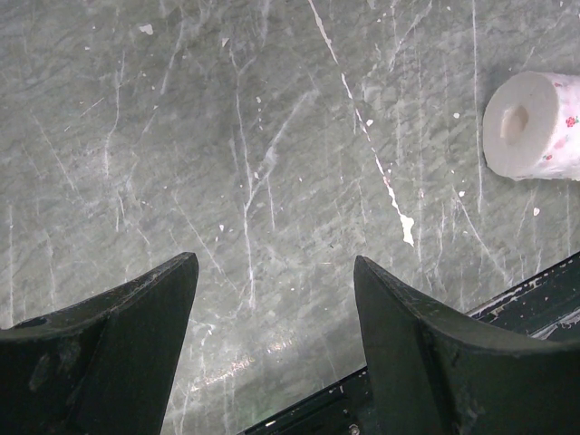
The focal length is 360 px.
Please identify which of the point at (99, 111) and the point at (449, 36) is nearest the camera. The point at (99, 111).
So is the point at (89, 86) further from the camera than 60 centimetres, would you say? No.
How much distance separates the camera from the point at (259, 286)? 38.5 centimetres.
